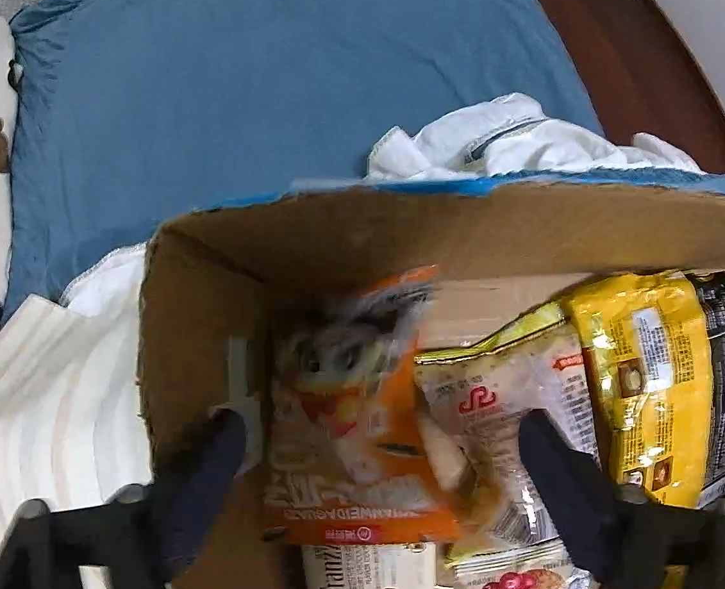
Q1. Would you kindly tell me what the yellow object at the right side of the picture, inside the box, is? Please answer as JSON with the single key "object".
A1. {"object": "yellow snack packet"}

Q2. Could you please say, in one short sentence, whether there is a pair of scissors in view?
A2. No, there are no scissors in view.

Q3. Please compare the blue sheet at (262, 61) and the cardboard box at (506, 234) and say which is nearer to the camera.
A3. cardboard box

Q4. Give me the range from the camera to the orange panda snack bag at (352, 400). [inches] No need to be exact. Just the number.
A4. 6

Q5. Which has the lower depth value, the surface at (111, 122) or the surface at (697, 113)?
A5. surface at (111, 122)

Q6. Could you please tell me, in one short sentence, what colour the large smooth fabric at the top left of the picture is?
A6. The large fabric is blue.

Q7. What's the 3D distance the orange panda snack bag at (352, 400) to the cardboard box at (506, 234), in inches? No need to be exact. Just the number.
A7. 4

